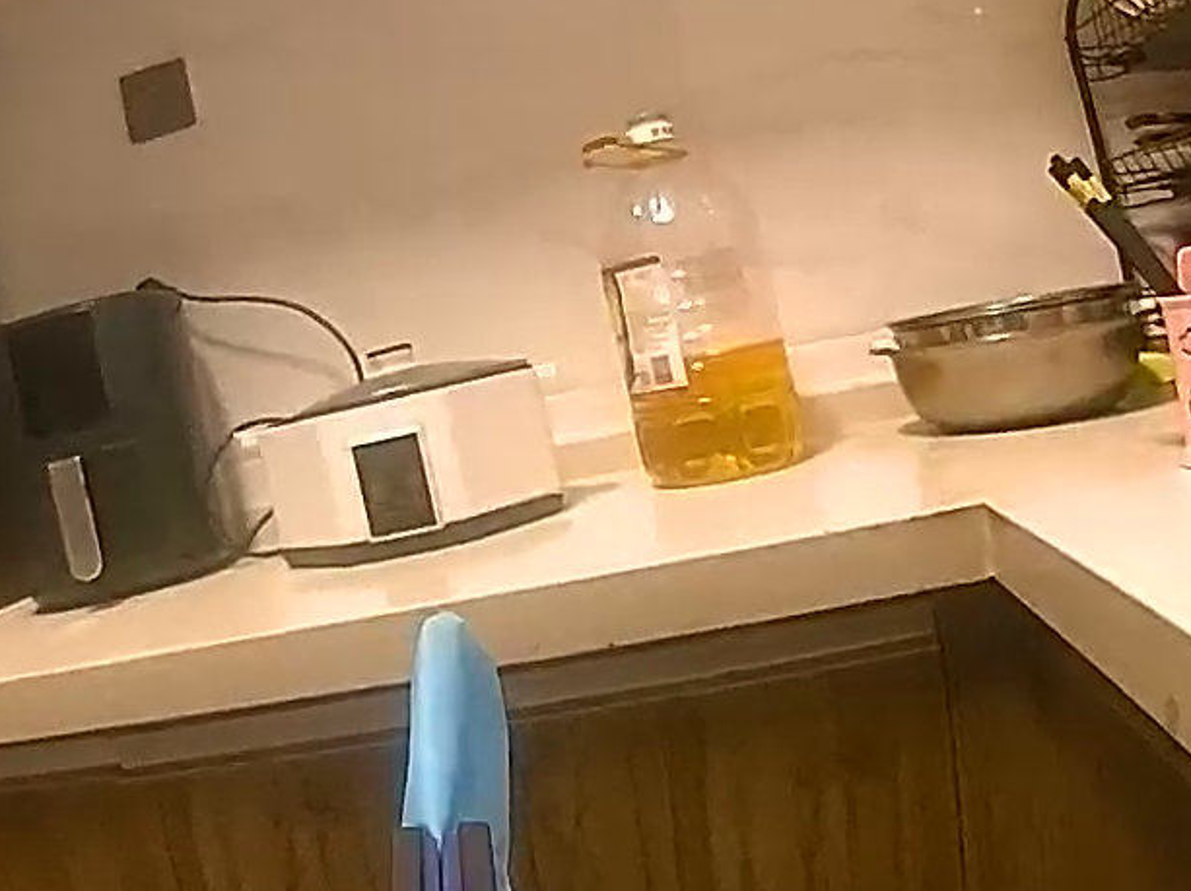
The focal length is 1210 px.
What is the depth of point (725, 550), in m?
0.727
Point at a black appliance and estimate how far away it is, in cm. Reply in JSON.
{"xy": [90, 389], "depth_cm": 116.7}
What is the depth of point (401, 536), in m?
1.014
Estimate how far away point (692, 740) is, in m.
0.773
